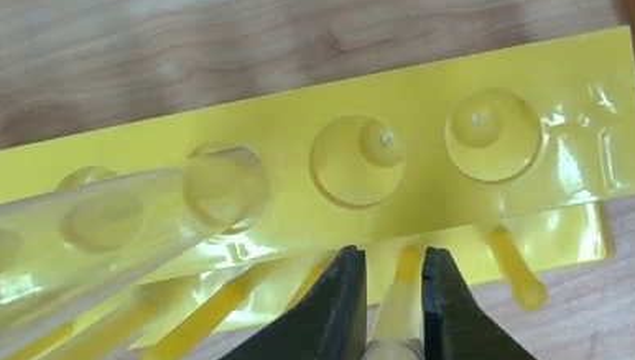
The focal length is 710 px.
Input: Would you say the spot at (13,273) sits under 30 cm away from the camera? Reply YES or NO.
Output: YES.
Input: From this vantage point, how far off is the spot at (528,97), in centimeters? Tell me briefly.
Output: The spot at (528,97) has a depth from the camera of 15.3 cm.
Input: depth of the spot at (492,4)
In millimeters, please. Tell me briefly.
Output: The spot at (492,4) lies at roughly 240 mm from the camera.
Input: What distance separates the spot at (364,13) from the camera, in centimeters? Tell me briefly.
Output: The depth of the spot at (364,13) is 24.9 cm.
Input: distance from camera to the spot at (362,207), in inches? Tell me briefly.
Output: The depth of the spot at (362,207) is 6.4 in.
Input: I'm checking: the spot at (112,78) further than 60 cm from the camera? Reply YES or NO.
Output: NO.
